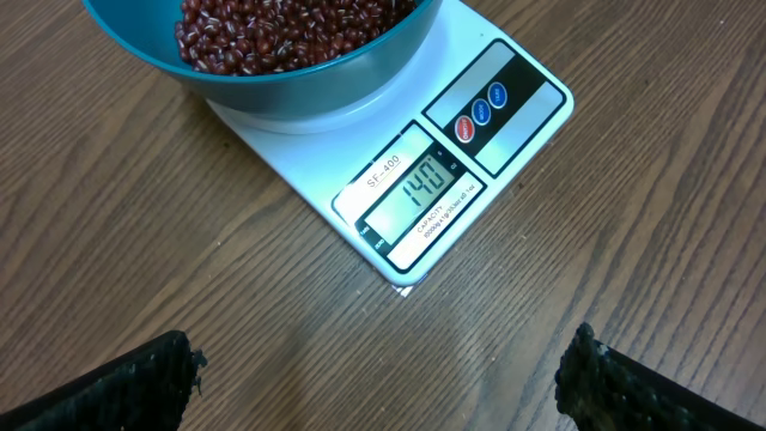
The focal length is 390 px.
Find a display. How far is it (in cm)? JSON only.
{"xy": [413, 193], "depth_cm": 21.2}
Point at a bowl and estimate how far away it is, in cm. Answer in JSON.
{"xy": [302, 93], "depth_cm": 15.6}
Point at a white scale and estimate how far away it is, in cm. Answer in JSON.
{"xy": [400, 163], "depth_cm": 21.4}
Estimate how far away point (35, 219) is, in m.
0.238
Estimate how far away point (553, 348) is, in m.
0.205
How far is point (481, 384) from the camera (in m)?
0.202
